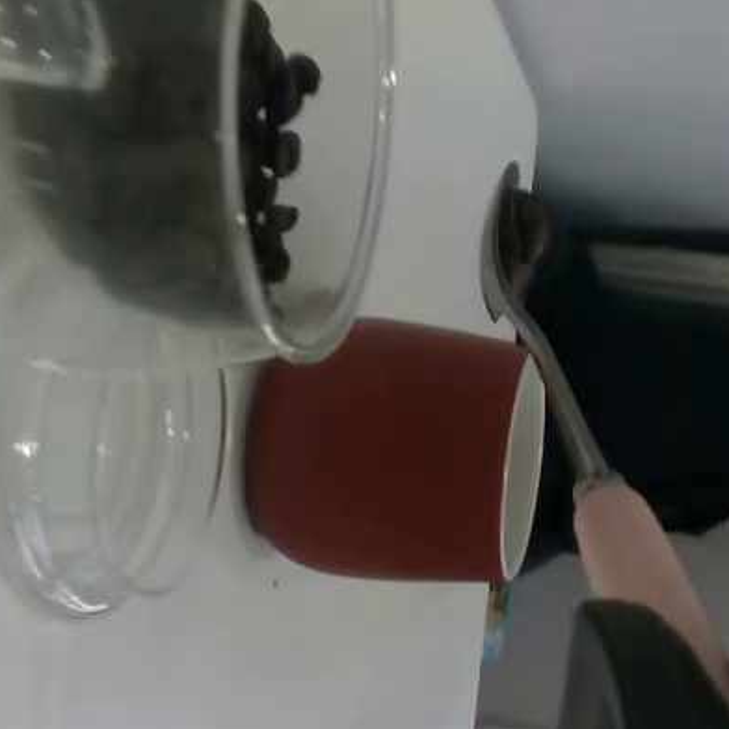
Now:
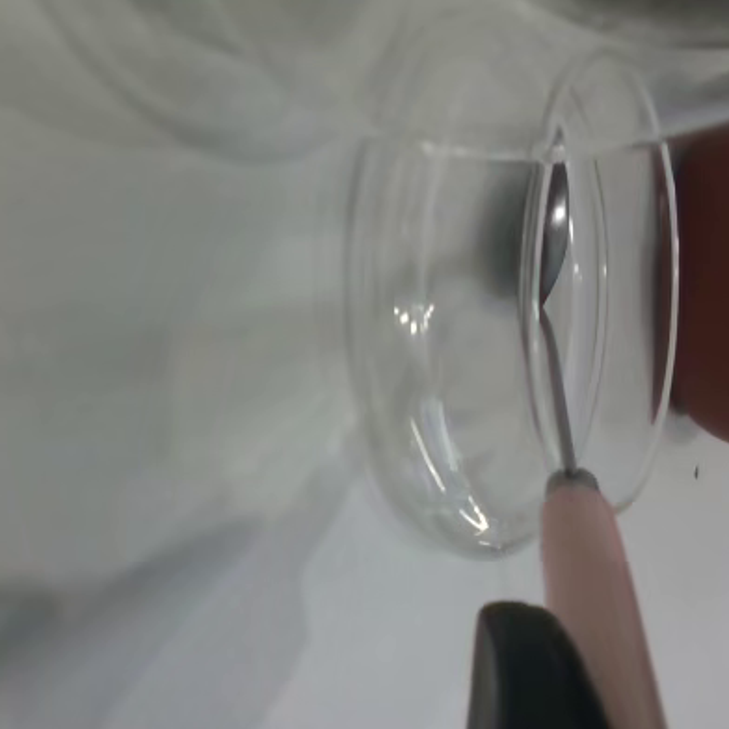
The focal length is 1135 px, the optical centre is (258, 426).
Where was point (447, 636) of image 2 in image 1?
[31, 685]
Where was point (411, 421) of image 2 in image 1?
[17, 522]
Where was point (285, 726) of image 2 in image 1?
out of view
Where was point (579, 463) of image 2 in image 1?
[160, 565]
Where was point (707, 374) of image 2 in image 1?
[267, 508]
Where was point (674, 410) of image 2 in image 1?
[253, 532]
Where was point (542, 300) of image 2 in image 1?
[135, 442]
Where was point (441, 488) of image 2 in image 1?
[39, 575]
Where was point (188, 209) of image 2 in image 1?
out of view
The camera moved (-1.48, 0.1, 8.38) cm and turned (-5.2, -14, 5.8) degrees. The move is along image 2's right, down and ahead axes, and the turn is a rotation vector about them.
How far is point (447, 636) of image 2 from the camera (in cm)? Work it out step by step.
Match in image 1: (31, 685)
Lens distortion: small
Without the rotation = (31, 685) rotated by (5.2, 14, -5.8) degrees = (334, 582)
Shift in x = 334 - 447 = -113 px
Pixels from centre = 334 - 258 = 76 px
Depth = (focal length * move right - pixels from centre * move ahead) / shift = (1135 * (-1.48) - 76 * 8.38) / (-113) = (-1679.8 - 636.88) / (-113) = -2316.68 / (-113) = 20.5 cm
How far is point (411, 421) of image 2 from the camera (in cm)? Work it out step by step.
Match in image 1: (17, 522)
Lens distortion: small
Without the rotation = (17, 522) rotated by (5.2, 14, -5.8) degrees = (303, 427)
Shift in x = 303 - 411 = -108 px
Pixels from centre = 303 - 258 = 45 px
Depth = (focal length * move right - pixels from centre * move ahead) / shift = (1135 * (-1.48) - 45 * 8.38) / (-108) = (-1679.8 - 377.1) / (-108) = -2056.9 / (-108) = 19.0 cm
